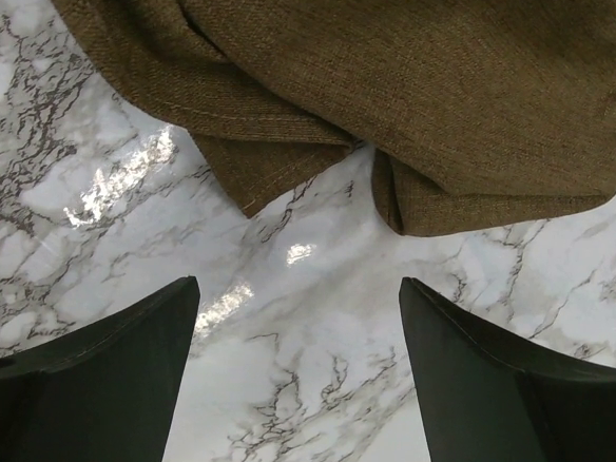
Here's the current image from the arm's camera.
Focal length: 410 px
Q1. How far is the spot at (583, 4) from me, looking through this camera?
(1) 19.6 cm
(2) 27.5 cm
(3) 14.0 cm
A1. 3

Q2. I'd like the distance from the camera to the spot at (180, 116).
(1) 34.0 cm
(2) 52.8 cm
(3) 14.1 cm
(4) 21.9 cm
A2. 3

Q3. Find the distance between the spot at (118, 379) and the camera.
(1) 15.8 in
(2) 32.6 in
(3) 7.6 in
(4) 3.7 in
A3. 4

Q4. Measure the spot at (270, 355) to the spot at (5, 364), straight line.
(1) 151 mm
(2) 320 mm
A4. 1

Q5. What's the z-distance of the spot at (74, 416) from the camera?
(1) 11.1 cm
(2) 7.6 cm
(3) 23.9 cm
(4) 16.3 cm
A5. 2

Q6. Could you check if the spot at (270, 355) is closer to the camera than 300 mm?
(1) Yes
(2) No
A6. 1

